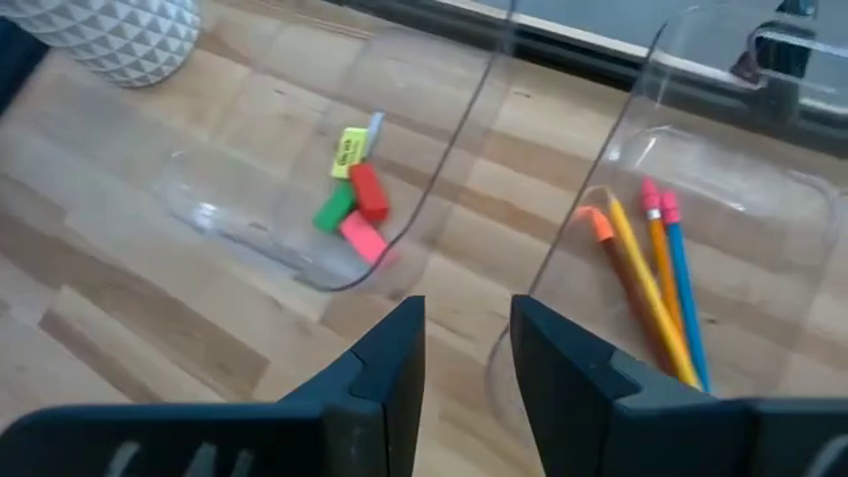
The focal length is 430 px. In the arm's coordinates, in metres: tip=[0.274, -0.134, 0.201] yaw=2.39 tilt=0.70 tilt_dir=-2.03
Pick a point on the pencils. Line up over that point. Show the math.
Pencils: at (647, 277)
Spot straight below the gripper: (518, 354)
Offset right in the picture ≈ 0.091 m
Offset up in the picture ≈ 0.049 m
Picture right, in the arm's axes = (cos(yaw), sin(yaw)) = (cos(2.39), sin(2.39)) = (-0.731, 0.683)
Picture up, in the arm's axes = (-sin(yaw), cos(yaw)) = (-0.683, -0.731)
Move = offset right · picture right + offset up · picture up = 0.091 · (-0.731, 0.683) + 0.049 · (-0.683, -0.731) = (-0.100, 0.026) m
Goal = tip + move = (0.274, -0.134) + (-0.100, 0.026) = (0.174, -0.108) m
Distance to move = √((-0.100)² + 0.026²) = 0.103 m
Lined up already (within 0.02 m)? 0.103 ≥ 0.02, so no
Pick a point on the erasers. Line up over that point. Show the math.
Erasers: at (347, 199)
Spot straight below the gripper: (518, 354)
Offset right in the picture ≈ -0.132 m
Offset up in the picture ≈ 0.125 m
Picture right, in the arm's axes = (cos(yaw), sin(yaw)) = (cos(2.39), sin(2.39)) = (-0.731, 0.683)
Picture up, in the arm's axes = (-sin(yaw), cos(yaw)) = (-0.683, -0.731)
Move = offset right · picture right + offset up · picture up = -0.132 · (-0.731, 0.683) + 0.125 · (-0.683, -0.731) = (0.011, -0.182) m
Goal = tip + move = (0.274, -0.134) + (0.011, -0.182) = (0.285, -0.316) m
Distance to move = √(0.011² + (-0.182)²) = 0.182 m
Lined up already (within 0.02 m)? 0.182 ≥ 0.02, so no
